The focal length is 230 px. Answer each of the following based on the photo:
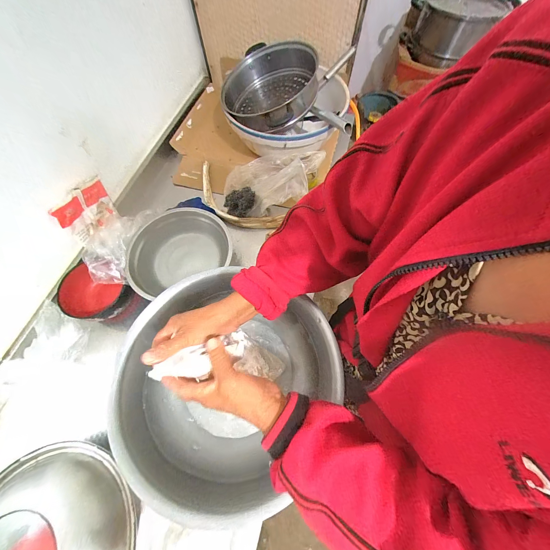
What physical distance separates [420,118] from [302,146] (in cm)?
50.9

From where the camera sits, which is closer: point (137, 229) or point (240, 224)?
point (137, 229)

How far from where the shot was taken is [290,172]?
63.6 cm

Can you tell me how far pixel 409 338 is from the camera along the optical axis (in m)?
0.234

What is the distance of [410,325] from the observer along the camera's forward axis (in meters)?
0.228

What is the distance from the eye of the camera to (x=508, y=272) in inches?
5.85

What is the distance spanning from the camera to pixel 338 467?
8.95 inches

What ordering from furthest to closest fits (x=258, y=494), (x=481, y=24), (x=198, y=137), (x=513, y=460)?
(x=481, y=24)
(x=198, y=137)
(x=258, y=494)
(x=513, y=460)

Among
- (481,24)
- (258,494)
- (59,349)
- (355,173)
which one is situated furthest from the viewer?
(481,24)

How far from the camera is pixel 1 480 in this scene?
39.2 cm

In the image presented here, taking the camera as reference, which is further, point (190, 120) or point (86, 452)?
point (190, 120)

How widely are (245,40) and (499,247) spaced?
3.403 feet

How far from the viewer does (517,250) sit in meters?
0.141

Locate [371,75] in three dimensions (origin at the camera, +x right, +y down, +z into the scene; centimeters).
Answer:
(63.6, -132.3, 153.0)

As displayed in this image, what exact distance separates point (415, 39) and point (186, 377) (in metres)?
1.845

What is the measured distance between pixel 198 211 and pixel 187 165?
26.1 centimetres

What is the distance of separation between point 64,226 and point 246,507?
653 mm

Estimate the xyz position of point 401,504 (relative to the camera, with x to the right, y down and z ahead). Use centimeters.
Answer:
(11.3, 20.6, 20.7)

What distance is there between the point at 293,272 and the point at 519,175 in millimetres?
239

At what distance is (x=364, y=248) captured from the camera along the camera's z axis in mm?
319

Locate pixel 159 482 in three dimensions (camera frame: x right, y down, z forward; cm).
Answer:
(-18.0, 32.5, 36.1)

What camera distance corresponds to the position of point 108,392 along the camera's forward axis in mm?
578

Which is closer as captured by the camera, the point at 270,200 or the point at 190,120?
the point at 270,200
